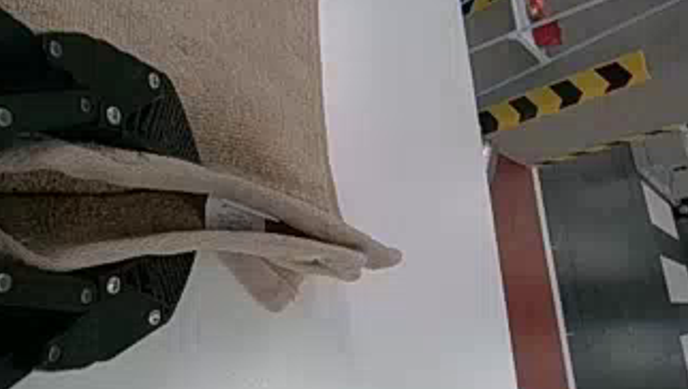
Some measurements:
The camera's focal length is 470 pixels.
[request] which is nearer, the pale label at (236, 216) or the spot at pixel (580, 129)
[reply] Between the pale label at (236, 216) and the spot at pixel (580, 129), the one that comes first in depth is the pale label at (236, 216).
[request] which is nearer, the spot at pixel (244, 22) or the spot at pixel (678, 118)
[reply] Between the spot at pixel (244, 22) and the spot at pixel (678, 118), the one that comes first in depth is the spot at pixel (244, 22).
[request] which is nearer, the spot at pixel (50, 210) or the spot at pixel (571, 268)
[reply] Between the spot at pixel (50, 210) and the spot at pixel (571, 268), the one that comes first in depth is the spot at pixel (50, 210).
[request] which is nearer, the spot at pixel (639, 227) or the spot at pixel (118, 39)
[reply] Between the spot at pixel (639, 227) and the spot at pixel (118, 39), the one that comes first in depth is the spot at pixel (118, 39).
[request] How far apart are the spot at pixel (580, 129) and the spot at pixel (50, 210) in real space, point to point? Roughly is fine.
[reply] The Euclidean distance from the spot at pixel (580, 129) to the spot at pixel (50, 210) measures 8 ft.
